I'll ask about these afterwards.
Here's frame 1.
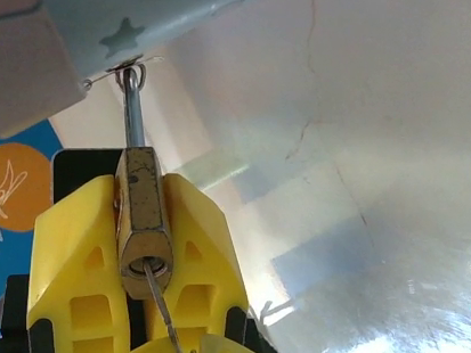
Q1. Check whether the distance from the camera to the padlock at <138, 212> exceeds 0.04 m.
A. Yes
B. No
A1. A

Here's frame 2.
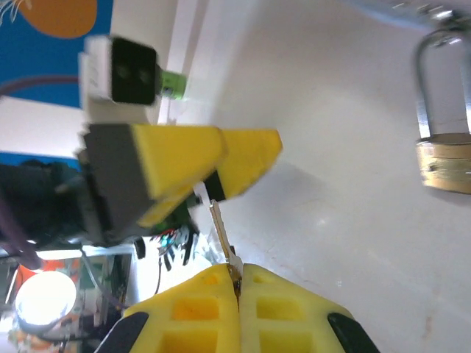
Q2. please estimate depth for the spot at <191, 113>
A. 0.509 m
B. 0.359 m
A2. A

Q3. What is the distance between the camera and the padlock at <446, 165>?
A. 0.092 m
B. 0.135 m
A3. B

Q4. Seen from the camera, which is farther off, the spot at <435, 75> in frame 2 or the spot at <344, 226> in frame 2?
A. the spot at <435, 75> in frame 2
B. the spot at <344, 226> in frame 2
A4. B

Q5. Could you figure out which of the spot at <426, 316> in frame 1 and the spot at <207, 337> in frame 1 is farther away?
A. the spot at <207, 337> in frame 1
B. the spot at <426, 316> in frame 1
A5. B

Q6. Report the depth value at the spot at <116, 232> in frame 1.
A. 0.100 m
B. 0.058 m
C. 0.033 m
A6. A

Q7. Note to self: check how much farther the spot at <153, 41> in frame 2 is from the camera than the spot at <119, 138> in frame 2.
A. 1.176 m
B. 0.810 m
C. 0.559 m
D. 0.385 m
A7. C

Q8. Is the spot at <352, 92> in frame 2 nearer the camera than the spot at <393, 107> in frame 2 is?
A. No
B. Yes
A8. A

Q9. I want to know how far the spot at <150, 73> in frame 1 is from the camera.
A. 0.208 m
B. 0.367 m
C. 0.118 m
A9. B

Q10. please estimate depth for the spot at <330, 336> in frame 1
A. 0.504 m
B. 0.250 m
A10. B

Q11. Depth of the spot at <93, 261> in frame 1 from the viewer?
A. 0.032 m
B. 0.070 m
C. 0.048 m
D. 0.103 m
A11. D

